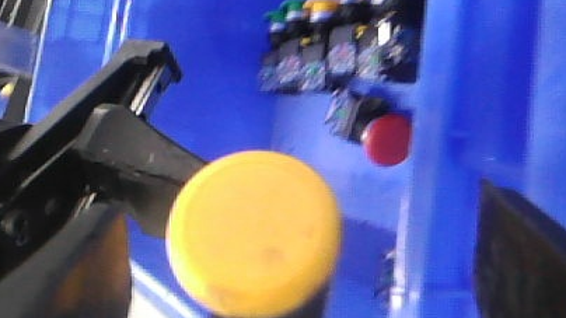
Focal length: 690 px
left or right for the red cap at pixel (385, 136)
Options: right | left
right
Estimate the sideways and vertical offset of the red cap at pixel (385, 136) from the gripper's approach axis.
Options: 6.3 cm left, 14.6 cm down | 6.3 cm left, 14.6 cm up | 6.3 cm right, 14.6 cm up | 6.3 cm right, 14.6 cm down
6.3 cm right, 14.6 cm down
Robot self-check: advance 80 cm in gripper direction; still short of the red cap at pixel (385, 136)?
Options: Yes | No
No
